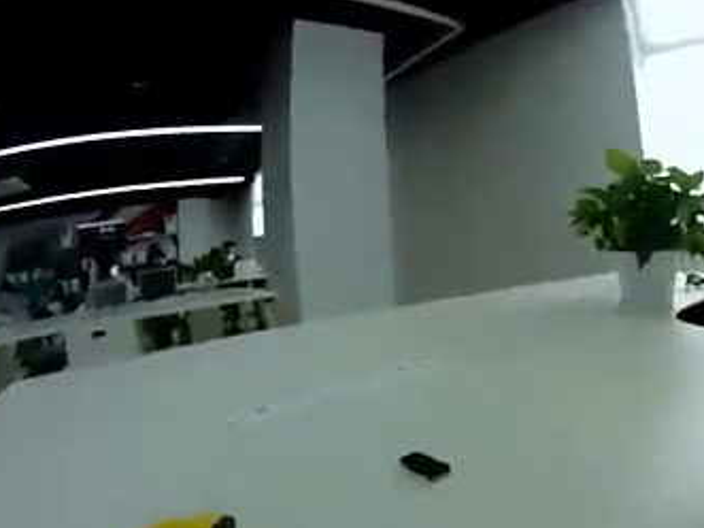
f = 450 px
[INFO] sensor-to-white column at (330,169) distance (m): 3.0
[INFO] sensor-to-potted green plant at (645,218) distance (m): 0.8
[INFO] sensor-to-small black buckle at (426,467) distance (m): 0.3
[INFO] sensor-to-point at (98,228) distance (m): 5.3
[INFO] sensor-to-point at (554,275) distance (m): 2.6
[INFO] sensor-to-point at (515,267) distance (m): 2.9
